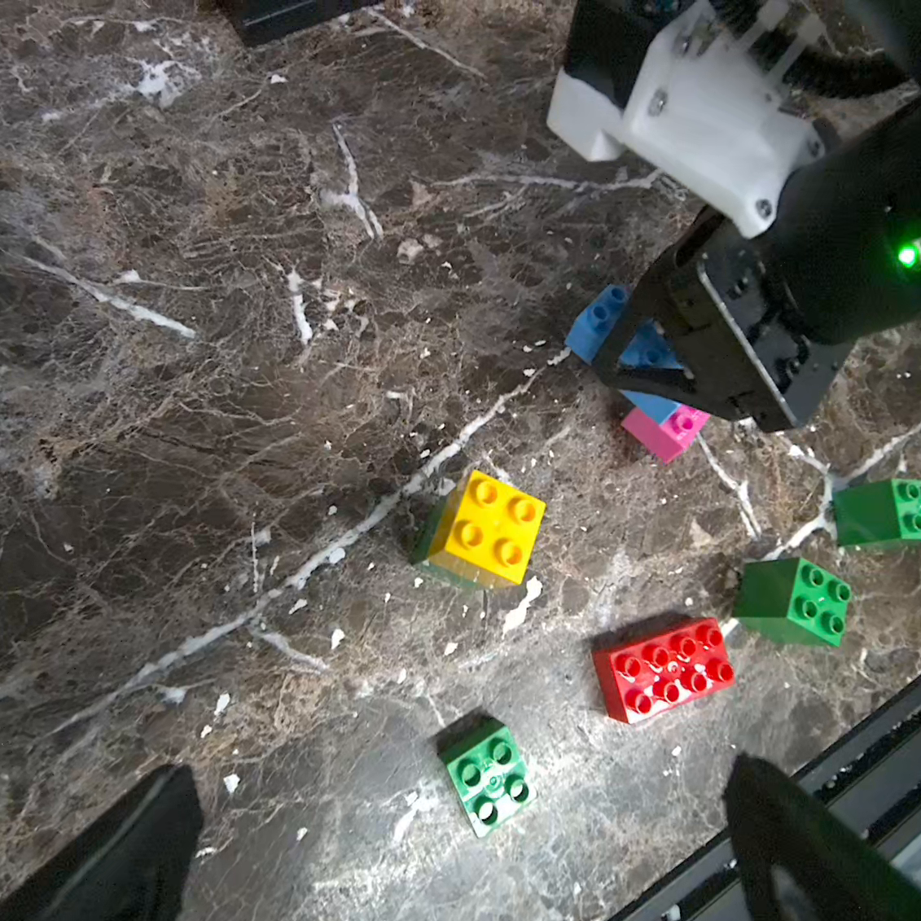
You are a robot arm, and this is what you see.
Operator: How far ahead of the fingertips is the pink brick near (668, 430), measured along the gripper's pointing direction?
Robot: Approx. 20 cm.
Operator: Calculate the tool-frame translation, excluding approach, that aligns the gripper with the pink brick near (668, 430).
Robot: Aligning the claw with the pink brick near (668, 430) in the gripper's frame takes 11 cm right and 2 cm down.
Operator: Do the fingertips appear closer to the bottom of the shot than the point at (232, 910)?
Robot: No.
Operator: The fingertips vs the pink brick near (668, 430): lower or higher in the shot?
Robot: In the shot, the fingertips appear lower than the pink brick near (668, 430).
